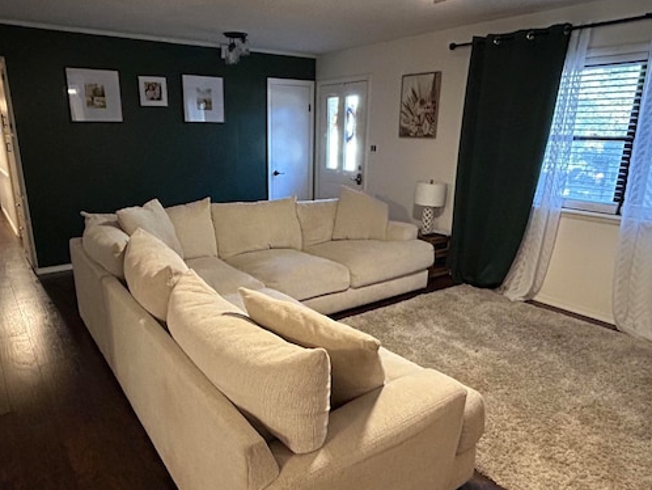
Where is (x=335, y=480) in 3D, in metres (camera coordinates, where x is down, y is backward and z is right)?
(0.68, -1.28, 0.03)

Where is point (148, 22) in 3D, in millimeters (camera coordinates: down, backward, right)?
(-2028, -4192, -1632)

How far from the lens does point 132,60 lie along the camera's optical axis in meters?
4.73

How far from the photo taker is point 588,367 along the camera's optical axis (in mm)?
2915

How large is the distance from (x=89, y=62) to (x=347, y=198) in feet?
9.52

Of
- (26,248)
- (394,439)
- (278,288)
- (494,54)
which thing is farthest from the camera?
(26,248)

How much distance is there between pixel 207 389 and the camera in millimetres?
1370

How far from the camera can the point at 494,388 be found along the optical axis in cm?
260

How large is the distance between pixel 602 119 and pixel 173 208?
11.0ft

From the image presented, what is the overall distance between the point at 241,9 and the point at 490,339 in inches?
125

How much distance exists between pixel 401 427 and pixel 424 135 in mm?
3952

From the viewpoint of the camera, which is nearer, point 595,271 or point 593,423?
point 593,423

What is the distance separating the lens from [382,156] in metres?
5.40

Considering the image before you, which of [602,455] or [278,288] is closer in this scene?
[602,455]

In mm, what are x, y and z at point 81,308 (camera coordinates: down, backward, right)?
(465, -3196, -1785)

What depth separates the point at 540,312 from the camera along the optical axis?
381 cm

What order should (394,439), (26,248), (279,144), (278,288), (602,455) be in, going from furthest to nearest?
(279,144) > (26,248) > (278,288) > (602,455) > (394,439)

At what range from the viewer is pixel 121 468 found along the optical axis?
1881 mm

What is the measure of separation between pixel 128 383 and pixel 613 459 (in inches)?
90.7

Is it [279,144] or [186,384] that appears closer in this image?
[186,384]

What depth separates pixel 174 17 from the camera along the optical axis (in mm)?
3979

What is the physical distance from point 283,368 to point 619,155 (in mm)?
3457

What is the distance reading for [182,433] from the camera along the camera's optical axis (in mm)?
1529
